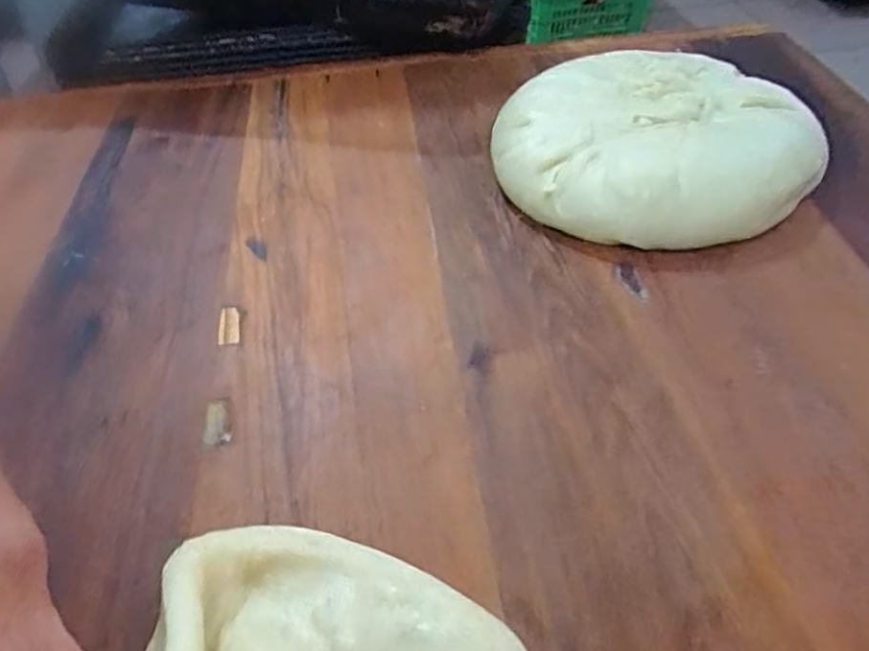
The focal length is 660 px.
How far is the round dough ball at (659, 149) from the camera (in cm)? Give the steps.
Opposite edges: (490, 149), (830, 149)
True size ≈ 28.8 cm
Size in pixels = 830 − 490 = 340 px
Depth = focal length × true size / size in pixels = 660 × 28.8 / 340 = 55.9 cm
